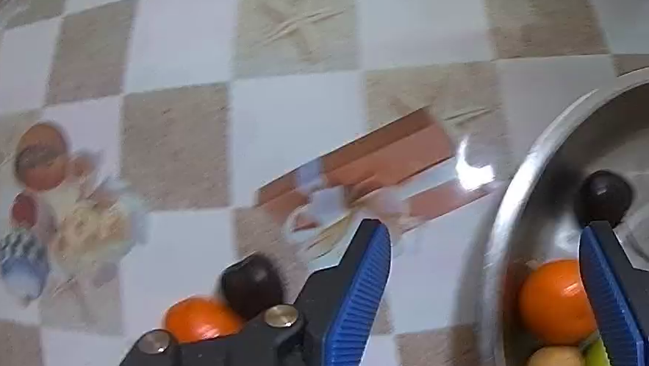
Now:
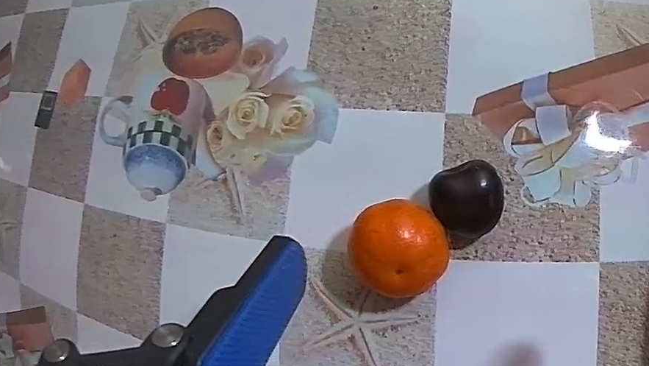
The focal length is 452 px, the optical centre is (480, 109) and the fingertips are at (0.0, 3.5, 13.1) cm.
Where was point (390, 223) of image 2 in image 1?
[186, 320]
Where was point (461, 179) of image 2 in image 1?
[239, 275]
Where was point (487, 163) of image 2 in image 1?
[266, 255]
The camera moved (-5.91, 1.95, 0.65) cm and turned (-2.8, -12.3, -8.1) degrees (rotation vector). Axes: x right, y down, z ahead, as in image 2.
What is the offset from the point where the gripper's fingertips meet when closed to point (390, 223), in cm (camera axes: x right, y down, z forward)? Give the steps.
Same point in image 1: (186, 320)
Lens distortion: too large to triangulate
Depth by eye: about 14.6 cm
Right of the camera = (x - centre x) * depth / focal length = (390 - 480) * 14.6 / 452 = -2.9 cm
Down from the camera = (y - centre y) * depth / focal length = (223 - 109) * 14.6 / 452 = 3.7 cm
From the fingertips = (right, down, depth) - fingertips = (-2.9, 3.7, 14.6) - (0.0, 3.5, 13.1) = (-2.9, 0.2, 1.5) cm
Between the fingers? maybe
